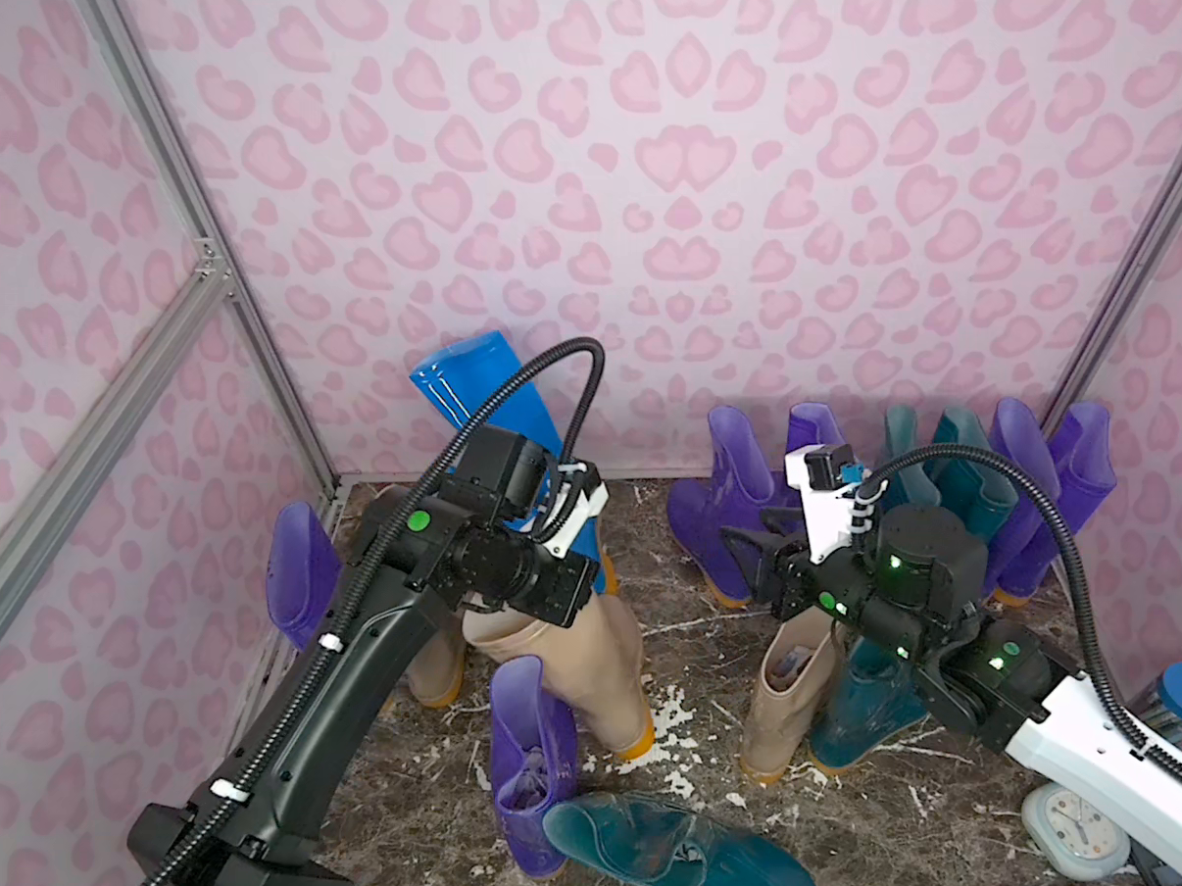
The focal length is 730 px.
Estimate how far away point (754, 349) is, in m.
1.089
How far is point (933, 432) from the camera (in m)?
0.946
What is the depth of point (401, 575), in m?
0.470
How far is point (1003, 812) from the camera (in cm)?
87.5
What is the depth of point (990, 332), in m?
1.070
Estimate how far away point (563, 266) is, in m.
0.993
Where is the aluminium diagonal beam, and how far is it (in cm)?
(207, 285), 90.7 cm
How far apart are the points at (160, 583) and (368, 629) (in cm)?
57.9
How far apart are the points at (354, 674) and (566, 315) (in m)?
0.726
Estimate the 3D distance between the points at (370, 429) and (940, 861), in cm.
102.0
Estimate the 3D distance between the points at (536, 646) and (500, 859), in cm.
31.1
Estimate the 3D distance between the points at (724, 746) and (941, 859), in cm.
27.5
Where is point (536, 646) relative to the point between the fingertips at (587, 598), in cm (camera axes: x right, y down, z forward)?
-4.6, 4.2, -4.0
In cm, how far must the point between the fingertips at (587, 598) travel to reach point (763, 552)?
20.9
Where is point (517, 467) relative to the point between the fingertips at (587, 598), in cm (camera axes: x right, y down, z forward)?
-4.2, -11.5, -17.2
